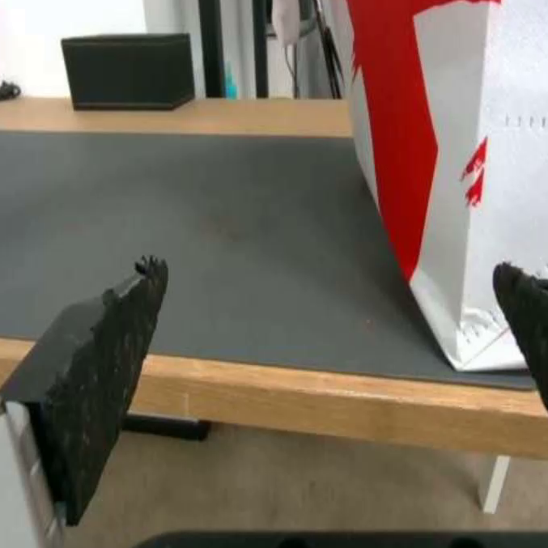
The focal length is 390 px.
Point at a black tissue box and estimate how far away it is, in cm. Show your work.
Pixel: (127, 70)
Opposite edges: (66, 74), (193, 70)
Span in pixels = √((193 - 66)² + (74 - 70)²) = 127 px
Real span ≈ 23.2 cm
Distance = focal length × real span / span in pixels = 390 × 23.2 / 127 = 71.2 cm
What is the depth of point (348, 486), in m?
1.04
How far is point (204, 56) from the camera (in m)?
0.94
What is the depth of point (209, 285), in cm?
29.2
